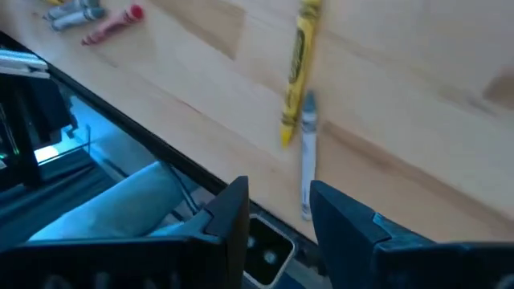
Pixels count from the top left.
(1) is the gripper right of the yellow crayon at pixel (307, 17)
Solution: No.
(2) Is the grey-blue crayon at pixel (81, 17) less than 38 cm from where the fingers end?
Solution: Yes.
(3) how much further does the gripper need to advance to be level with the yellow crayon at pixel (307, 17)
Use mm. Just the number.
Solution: 52
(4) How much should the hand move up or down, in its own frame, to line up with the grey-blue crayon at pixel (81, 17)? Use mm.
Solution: 81 up
